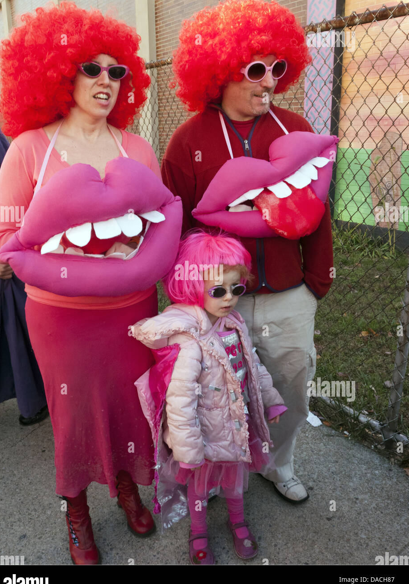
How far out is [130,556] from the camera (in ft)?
6.51

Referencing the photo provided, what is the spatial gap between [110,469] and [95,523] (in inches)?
18.2

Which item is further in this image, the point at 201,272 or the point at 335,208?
the point at 335,208

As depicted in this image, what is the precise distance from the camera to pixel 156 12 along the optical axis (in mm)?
9741

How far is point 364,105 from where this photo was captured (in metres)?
6.07

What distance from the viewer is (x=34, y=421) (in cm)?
296

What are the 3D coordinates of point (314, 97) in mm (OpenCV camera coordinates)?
(1567, -2770, 6501)

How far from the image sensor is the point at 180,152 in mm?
1926

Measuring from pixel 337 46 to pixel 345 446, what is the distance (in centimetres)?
531

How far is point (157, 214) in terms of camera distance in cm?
165

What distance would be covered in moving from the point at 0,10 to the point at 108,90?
18999mm

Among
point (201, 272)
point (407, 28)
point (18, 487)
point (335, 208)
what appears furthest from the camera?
point (335, 208)

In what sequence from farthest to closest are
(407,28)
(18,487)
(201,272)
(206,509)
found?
(407,28) > (18,487) > (206,509) > (201,272)

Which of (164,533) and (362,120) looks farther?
(362,120)

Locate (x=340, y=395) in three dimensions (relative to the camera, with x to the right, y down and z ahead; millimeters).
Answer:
(916, 698, 3067)

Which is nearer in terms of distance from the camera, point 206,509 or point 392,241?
point 206,509

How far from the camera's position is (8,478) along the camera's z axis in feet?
8.16

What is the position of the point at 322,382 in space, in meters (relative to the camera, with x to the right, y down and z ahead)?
(0.84, 0.64, 3.25)

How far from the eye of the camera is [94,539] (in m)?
2.07

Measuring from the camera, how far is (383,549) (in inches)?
78.0

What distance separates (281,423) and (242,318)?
60 cm

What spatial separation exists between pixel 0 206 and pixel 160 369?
0.84 meters
